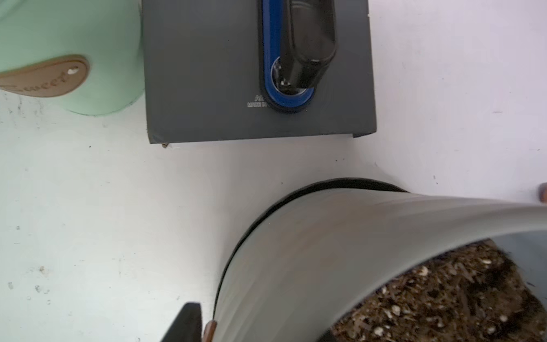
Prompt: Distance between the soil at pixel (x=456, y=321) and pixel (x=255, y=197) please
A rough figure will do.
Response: 15 cm

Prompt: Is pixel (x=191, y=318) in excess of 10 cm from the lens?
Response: No

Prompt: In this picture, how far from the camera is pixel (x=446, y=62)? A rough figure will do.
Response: 27 cm

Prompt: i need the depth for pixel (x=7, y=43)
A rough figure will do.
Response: 10 cm

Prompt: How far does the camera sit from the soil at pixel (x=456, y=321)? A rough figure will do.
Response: 15 cm

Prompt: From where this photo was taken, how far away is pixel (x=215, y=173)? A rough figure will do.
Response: 24 cm

